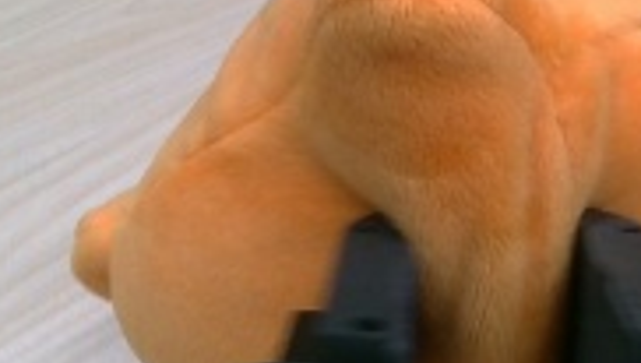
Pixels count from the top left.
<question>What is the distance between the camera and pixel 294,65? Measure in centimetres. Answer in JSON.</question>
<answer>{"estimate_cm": 10.0}</answer>
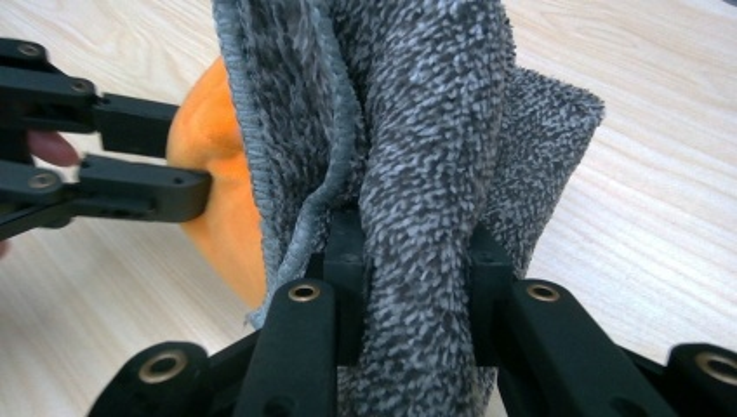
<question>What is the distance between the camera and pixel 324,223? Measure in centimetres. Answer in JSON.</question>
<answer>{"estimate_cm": 9.2}</answer>
